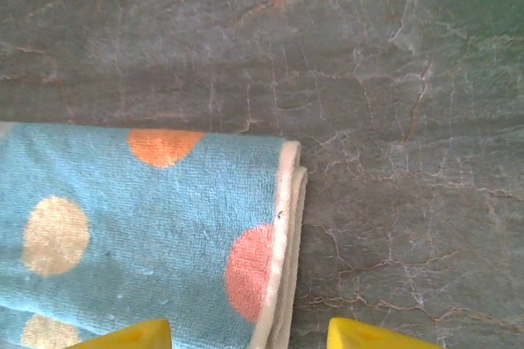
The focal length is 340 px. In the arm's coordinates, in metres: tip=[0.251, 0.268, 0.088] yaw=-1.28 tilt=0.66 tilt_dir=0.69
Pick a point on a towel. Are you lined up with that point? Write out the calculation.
Towel: at (141, 245)
Where the gripper would land, going straight down: (289, 304)
Error right in the image ≈ -0.075 m
Error up in the image ≈ 0.027 m
Image right, in the arm's axes = (cos(yaw), sin(yaw)) = (cos(-1.28), sin(-1.28)) = (0.287, -0.958)
Image up, in the arm's axes = (-sin(yaw), cos(yaw)) = (0.958, 0.287)
Move = error right × image right + error up × image up = -0.075 × (0.287, -0.958) + 0.027 × (0.958, 0.287) = (0.004, 0.080) m
Target = tip + move = (0.251, 0.268) + (0.004, 0.080) = (0.255, 0.348) m
Distance to move = √(0.004² + 0.080²) = 0.080 m
Lined up (within 0.02 m)? 0.080 ≥ 0.02, so no
